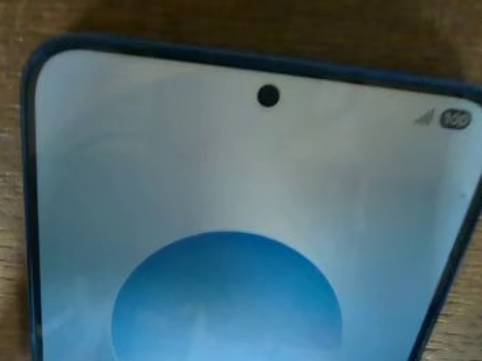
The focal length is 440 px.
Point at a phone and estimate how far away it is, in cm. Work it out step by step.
Position in the image: (256, 187)
Edges: (29, 261), (458, 261)
Size in the image = 458 - 29 = 429 px
True size ~ 7.8 cm
Distance from the camera = focal length * true size / size in the image = 440 * 7.8 / 429 = 8.0 cm
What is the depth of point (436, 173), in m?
0.072
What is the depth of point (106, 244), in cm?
7.9
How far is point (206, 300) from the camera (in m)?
0.082
